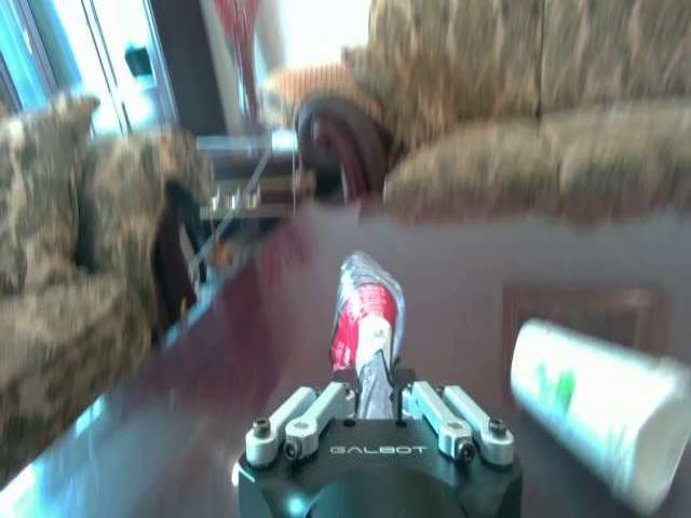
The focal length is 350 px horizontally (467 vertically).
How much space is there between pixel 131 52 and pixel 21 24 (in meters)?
0.892

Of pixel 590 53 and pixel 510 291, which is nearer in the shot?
pixel 510 291

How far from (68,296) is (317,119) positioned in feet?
2.658

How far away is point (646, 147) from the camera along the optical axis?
92.2 centimetres

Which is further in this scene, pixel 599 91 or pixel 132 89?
pixel 132 89

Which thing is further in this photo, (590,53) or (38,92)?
(38,92)

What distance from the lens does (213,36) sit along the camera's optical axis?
2285 millimetres

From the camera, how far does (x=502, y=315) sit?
40.0 centimetres

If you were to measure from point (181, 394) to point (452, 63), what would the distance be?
1526 millimetres

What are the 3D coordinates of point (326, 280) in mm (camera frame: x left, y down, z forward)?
(33, 17, 537)

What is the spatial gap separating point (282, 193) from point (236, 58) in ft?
3.131

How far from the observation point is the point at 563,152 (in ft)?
3.402

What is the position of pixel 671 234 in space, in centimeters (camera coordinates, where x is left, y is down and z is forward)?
(-44.7, -3.1, 48.2)

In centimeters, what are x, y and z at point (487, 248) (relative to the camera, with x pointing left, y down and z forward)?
(-21.2, -1.9, 53.2)

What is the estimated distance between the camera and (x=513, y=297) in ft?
1.393

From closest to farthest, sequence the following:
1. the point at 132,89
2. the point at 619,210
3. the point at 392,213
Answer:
the point at 619,210
the point at 392,213
the point at 132,89

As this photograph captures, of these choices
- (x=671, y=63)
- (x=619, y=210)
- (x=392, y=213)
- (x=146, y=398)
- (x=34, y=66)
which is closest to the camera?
(x=146, y=398)

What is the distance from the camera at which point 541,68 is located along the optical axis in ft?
4.713

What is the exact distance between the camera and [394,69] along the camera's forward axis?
1274 millimetres

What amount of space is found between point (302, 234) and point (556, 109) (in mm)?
1269

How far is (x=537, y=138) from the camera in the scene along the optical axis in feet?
3.911

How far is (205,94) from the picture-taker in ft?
7.465

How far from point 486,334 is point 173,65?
7.328 feet
